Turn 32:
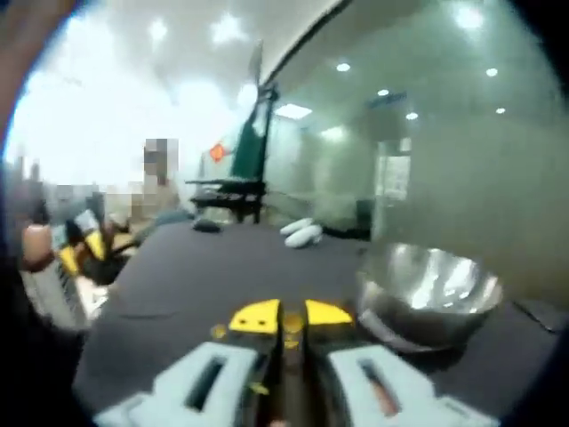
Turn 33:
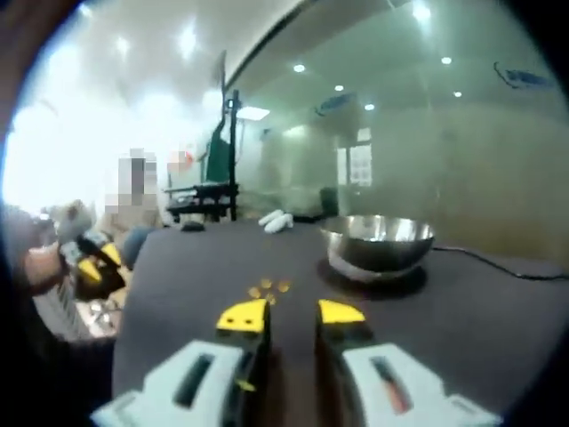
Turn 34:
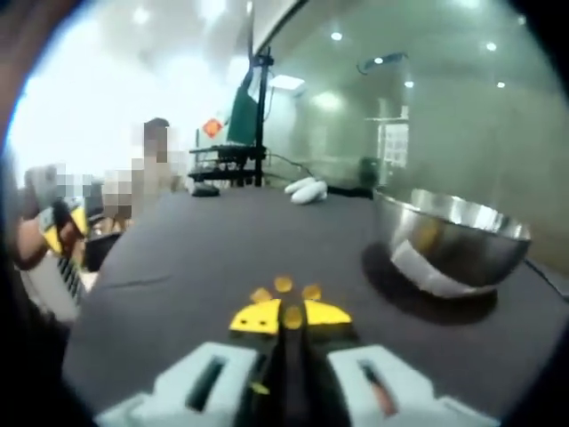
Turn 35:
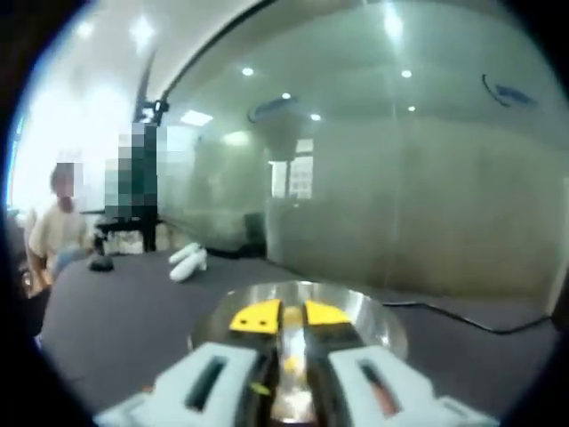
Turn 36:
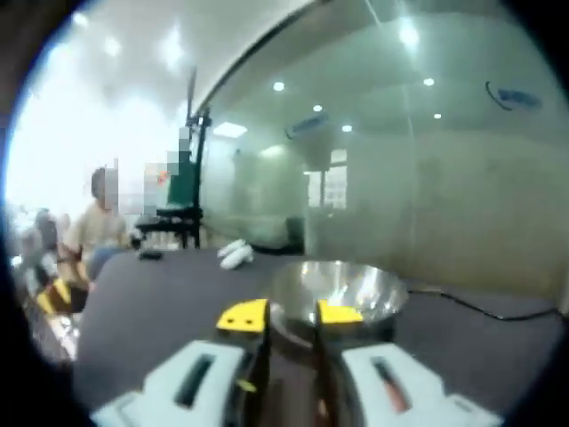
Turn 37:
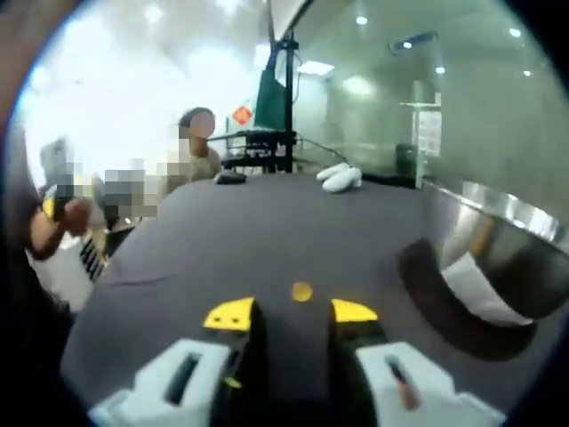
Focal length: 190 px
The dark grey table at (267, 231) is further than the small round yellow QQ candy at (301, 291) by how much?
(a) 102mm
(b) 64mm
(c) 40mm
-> a
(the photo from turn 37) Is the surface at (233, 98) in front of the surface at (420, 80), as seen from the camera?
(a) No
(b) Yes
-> a
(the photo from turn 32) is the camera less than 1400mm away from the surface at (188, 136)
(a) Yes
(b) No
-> b
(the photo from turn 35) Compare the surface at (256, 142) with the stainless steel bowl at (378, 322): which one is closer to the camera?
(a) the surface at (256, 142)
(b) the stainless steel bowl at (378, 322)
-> b
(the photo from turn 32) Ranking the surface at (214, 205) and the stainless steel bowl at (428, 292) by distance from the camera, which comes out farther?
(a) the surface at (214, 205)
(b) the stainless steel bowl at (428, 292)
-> a
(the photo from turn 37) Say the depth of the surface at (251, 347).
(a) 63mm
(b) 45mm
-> a
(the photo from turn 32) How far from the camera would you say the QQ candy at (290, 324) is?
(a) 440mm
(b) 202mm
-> b
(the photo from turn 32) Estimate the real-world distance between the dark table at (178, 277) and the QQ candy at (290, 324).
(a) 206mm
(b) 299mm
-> a
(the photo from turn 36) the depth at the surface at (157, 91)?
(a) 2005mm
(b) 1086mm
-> a
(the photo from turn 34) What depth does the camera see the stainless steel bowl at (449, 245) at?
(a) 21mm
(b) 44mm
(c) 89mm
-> c
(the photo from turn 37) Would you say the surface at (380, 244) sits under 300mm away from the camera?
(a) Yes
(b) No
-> a
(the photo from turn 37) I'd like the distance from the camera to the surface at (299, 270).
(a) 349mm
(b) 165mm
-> b
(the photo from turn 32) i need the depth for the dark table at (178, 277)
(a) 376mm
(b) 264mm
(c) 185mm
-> b
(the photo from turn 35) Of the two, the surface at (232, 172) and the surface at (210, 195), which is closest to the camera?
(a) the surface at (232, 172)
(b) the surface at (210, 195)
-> a
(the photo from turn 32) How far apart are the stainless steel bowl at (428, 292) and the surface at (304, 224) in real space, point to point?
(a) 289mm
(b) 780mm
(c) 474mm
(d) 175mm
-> c
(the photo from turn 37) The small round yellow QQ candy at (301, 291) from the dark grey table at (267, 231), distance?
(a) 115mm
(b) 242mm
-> a
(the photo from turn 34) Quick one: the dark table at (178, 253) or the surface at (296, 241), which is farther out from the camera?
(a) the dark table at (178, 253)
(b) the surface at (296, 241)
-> b
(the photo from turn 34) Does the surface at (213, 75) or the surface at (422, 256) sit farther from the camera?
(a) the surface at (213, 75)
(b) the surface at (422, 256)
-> a
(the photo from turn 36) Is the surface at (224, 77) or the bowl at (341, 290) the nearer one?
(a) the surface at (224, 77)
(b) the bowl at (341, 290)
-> b
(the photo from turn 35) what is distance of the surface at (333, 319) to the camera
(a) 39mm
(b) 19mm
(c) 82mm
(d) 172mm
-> c
